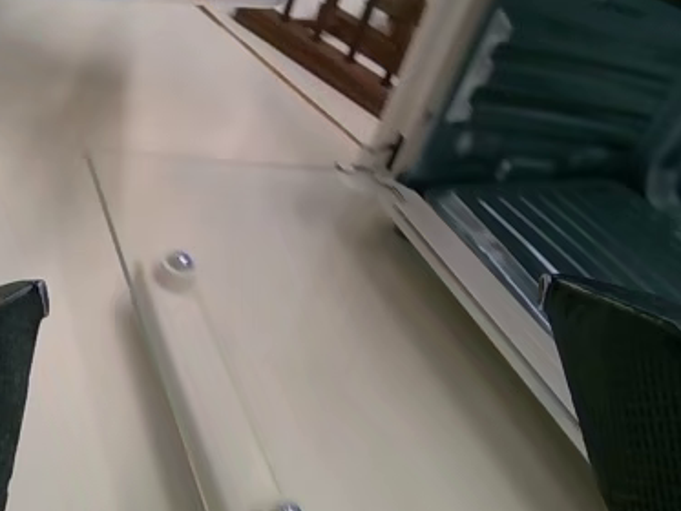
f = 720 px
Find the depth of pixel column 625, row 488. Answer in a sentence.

The distance between the camera and pixel column 625, row 488 comes out to 3.3 inches.

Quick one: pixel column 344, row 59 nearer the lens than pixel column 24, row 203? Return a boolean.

false

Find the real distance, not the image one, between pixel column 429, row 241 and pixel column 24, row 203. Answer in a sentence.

Going straight from pixel column 429, row 241 to pixel column 24, row 203 covers 6.7 inches.

